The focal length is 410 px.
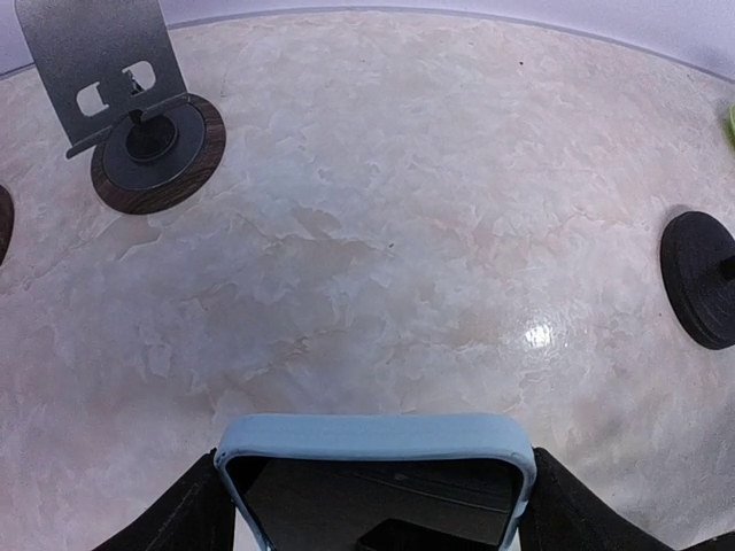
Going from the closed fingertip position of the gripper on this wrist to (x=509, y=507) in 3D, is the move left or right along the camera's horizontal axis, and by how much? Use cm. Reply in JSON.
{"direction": "right", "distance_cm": 3.3}

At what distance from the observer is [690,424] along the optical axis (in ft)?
0.68

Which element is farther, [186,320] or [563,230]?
[563,230]

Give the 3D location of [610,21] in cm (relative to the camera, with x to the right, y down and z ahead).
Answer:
(27.9, -29.4, 34.4)

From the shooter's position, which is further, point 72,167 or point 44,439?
point 72,167

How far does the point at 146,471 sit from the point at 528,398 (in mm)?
206

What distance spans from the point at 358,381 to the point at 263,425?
11.6cm

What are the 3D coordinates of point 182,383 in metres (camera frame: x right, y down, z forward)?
(-0.095, 0.055, 0.186)

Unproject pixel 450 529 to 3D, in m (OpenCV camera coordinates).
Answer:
(0.020, 0.063, 0.085)

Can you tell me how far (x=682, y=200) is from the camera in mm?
270

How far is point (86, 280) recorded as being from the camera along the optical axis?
0.20 meters

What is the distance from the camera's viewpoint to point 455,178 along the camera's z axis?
0.799 ft

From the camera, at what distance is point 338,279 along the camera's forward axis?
21.4cm

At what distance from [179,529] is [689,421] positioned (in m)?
0.30

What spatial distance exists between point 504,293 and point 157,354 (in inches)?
7.56

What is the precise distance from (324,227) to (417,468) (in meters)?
0.16

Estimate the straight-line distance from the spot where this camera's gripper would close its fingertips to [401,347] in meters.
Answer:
0.11

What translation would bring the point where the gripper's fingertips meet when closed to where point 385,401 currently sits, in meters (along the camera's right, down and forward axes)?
(0.007, 0.011, 0.101)

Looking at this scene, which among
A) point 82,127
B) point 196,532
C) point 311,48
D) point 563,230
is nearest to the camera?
point 196,532

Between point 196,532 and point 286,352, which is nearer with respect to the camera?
point 196,532

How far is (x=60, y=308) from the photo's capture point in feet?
0.62

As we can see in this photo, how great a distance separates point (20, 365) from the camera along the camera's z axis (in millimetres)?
174

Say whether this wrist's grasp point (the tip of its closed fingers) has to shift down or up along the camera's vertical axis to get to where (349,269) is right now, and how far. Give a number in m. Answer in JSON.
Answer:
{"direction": "up", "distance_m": 0.054}

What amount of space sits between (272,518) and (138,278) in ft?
0.54

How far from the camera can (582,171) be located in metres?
0.26

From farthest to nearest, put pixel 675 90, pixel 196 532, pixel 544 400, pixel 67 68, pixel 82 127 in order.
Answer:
pixel 675 90
pixel 544 400
pixel 82 127
pixel 67 68
pixel 196 532

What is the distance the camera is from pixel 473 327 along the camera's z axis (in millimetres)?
213
